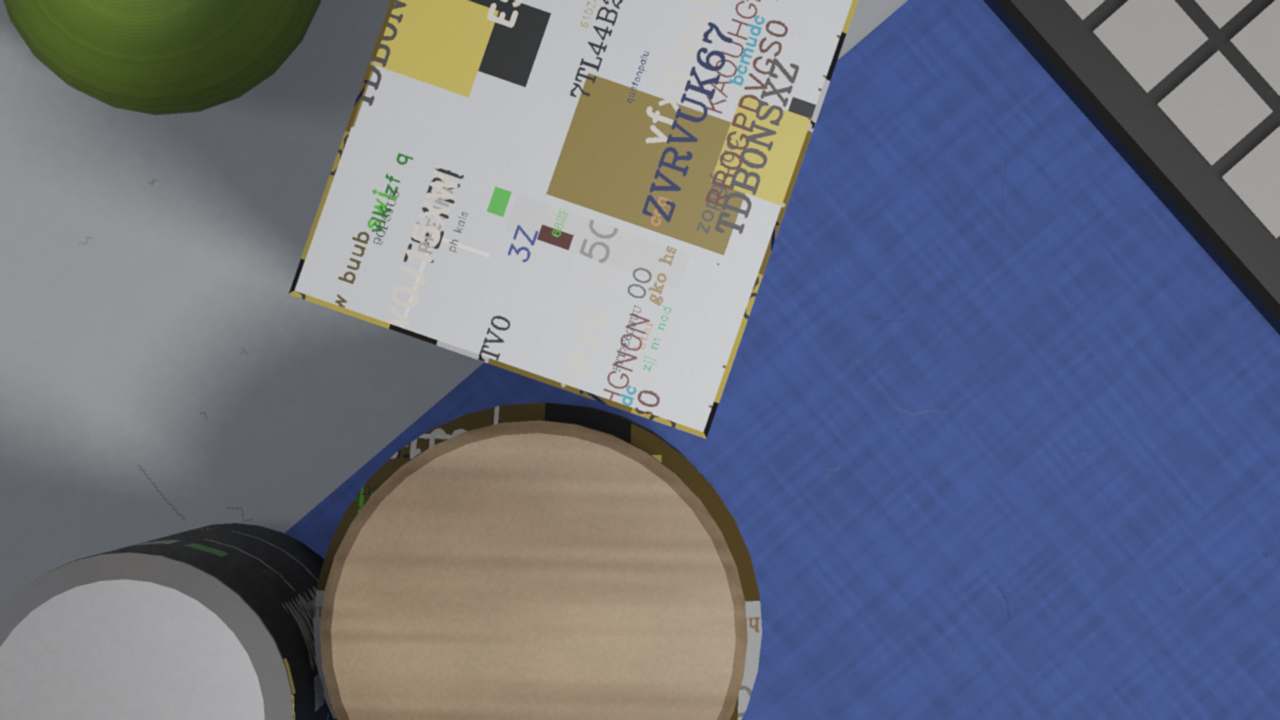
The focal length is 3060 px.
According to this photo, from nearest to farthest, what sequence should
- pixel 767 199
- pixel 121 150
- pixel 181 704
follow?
pixel 767 199, pixel 181 704, pixel 121 150

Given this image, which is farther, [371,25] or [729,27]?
[371,25]

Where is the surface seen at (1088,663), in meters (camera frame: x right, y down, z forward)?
(0.090, 0.061, 0.613)

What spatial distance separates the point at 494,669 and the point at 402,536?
0.03 metres

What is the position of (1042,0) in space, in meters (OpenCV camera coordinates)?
(0.079, -0.071, 0.601)

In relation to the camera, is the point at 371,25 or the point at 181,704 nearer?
the point at 181,704

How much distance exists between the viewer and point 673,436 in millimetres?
614

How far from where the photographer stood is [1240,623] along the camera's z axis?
0.61 m

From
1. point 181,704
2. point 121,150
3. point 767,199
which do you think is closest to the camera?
point 767,199

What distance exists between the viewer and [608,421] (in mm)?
512

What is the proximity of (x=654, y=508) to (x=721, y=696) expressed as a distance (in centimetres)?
3.2

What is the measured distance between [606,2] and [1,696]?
14.5cm

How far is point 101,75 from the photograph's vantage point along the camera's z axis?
57.1cm

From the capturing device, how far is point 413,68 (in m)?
0.45

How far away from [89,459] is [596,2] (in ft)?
0.69

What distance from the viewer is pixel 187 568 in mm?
483

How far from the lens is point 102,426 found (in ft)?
2.02

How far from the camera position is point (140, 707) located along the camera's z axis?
480mm

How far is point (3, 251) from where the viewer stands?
61.5 cm

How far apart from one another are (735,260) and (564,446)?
0.06 m

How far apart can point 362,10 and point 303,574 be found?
0.397ft

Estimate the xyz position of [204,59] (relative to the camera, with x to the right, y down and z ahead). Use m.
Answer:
(-0.081, -0.056, 0.568)

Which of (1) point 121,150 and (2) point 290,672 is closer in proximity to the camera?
(2) point 290,672
